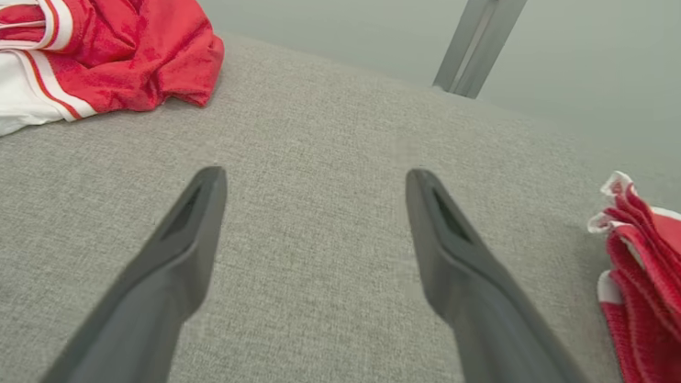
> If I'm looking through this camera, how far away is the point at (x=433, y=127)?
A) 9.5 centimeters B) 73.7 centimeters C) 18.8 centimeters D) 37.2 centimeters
D
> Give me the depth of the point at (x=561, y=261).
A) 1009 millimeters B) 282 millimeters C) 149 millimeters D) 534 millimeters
B
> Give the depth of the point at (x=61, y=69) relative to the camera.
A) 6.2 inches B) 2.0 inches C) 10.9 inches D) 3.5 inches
C
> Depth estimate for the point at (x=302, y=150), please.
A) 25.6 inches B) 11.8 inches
B
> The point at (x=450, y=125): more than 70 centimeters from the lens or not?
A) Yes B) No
B
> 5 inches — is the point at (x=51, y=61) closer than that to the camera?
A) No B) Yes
A
